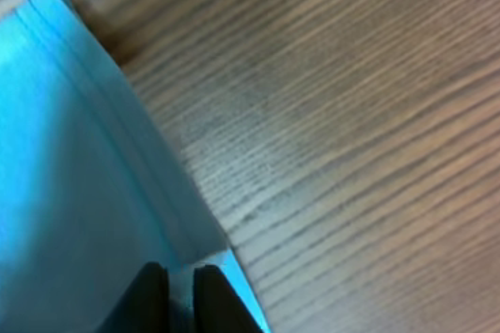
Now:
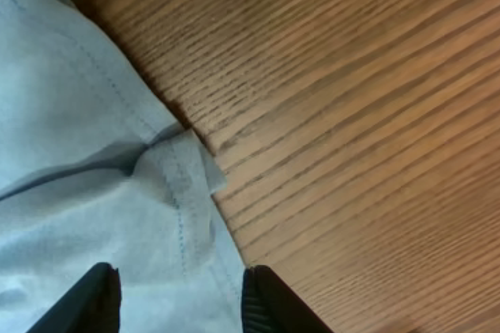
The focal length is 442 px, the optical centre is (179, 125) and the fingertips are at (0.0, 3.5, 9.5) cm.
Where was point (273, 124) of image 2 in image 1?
[290, 199]
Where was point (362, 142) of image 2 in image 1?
[371, 215]
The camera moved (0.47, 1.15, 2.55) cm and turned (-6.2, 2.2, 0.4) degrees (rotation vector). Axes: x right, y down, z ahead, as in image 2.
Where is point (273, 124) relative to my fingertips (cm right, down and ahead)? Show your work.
Same point in image 1: (290, 199)
Lens distortion: small
With the camera's turn undone = (290, 199) rotated by (6.2, -2.2, -0.4) degrees = (271, 149)
Disparity in y = 149 - 124 = 25 px
Pixels from centre = 149 - 125 = 24 px
Depth = (focal length * move down - pixels from centre * move ahead) / disparity = (442 * 1.15 - 24 * 2.55) / 25 = (508.3 - 61.2) / 25 = 447.1 / 25 = 17.9 cm
Right of the camera = (x - centre x) * depth / focal length = (273 - 179) * 17.9 / 442 = 3.8 cm
Down from the camera = (y - centre y) * depth / focal length = (124 - 125) * 17.9 / 442 = 0.0 cm
Offset = (right, down, depth) - fingertips = (3.8, 0.0, 17.9) - (0.0, 3.5, 9.5) = (3.8, -3.5, 8.4) cm
Would the fingertips close on that exact spot? no
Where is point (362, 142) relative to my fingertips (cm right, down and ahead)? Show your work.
Same point in image 1: (371, 215)
Lens distortion: small
With the camera's turn undone = (371, 215) rotated by (6.2, -2.2, -0.4) degrees = (349, 164)
Disparity in y = 164 - 142 = 22 px
Pixels from centre = 164 - 125 = 39 px
Depth = (focal length * move down - pixels from centre * move ahead) / disparity = (442 * 1.15 - 39 * 2.55) / 22 = (508.3 - 99.45) / 22 = 408.85 / 22 = 18.6 cm
Right of the camera = (x - centre x) * depth / focal length = (362 - 179) * 18.6 / 442 = 7.7 cm
Down from the camera = (y - centre y) * depth / focal length = (142 - 125) * 18.6 / 442 = 0.7 cm
Offset = (right, down, depth) - fingertips = (7.7, 0.7, 18.6) - (0.0, 3.5, 9.5) = (7.7, -2.8, 9.1) cm
Would the fingertips close on that exact spot? no
